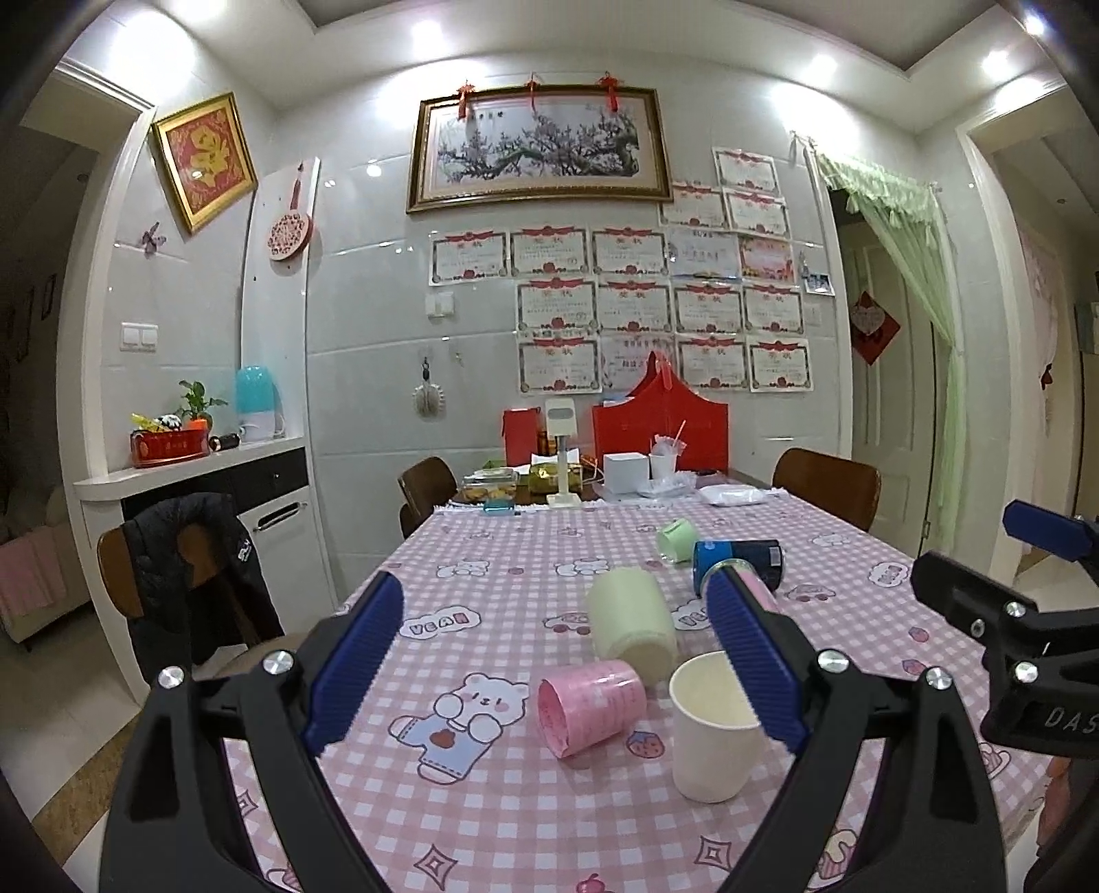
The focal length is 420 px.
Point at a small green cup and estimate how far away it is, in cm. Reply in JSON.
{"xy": [677, 540], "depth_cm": 57.3}
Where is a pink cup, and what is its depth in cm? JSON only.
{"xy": [585, 705], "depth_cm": 24.6}
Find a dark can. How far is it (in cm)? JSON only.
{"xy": [761, 553], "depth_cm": 45.5}
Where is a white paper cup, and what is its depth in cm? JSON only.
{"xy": [719, 739], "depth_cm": 17.5}
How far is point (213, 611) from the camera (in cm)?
79.6
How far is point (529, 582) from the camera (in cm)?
55.8
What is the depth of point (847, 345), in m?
1.38
